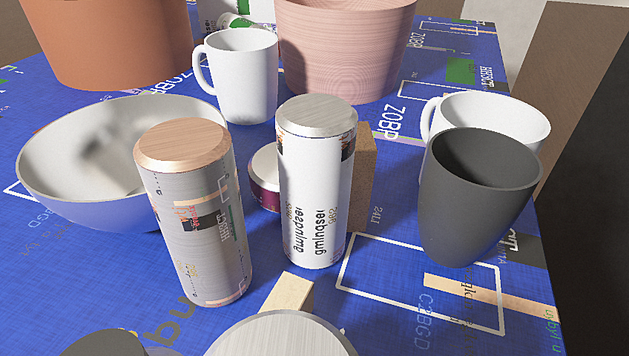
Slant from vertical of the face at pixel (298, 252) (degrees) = 0
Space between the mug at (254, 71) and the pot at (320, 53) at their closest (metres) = 0.03
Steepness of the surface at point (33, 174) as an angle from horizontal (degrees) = 76
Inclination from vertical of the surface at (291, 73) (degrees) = 8
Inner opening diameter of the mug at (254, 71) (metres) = 0.08
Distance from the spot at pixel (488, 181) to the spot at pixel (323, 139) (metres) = 0.17
